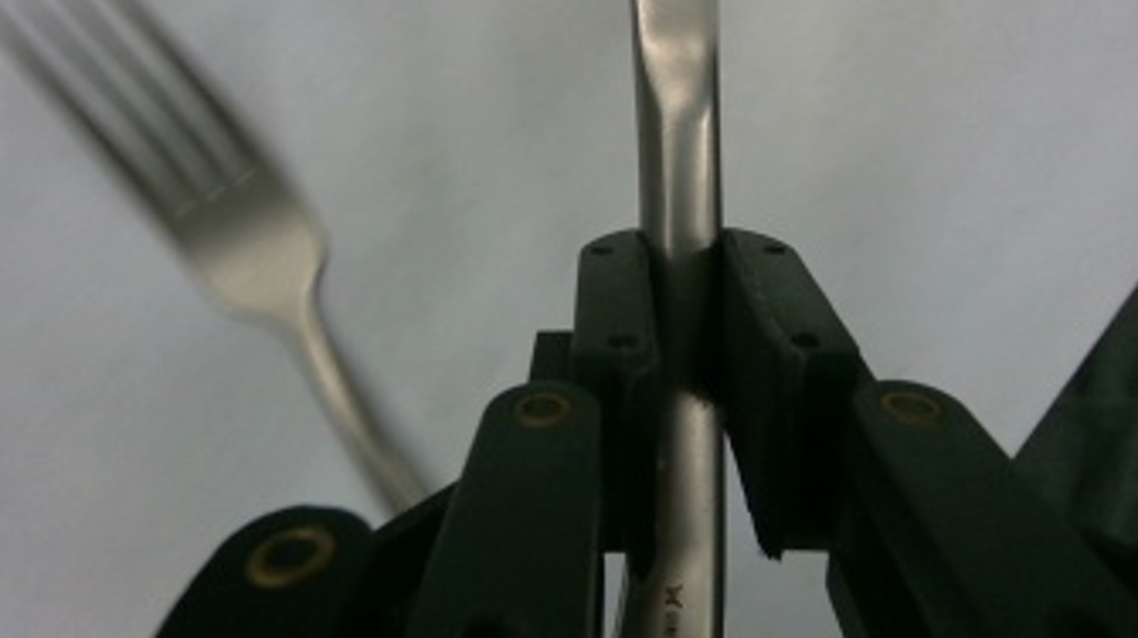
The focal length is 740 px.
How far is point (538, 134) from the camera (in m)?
0.147
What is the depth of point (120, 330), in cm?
13.4
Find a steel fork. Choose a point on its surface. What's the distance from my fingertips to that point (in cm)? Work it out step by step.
Where the fingertips would meet: at (684, 290), depth ≈ 11.4 cm
Steel fork: at (83, 39), depth ≈ 13.2 cm
Forward = object depth - fingertip depth = 13.2 - 11.4 = 1.8 cm
Right of the fingertips ≈ -10.7 cm
Down from the fingertips ≈ -4.4 cm
Distance = sqrt(forward^2 + right^2 + down^2) = sqrt(1.8^2 + (-10.7)^2 + (-4.4)^2) = 11.7 cm
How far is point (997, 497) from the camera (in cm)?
5.4
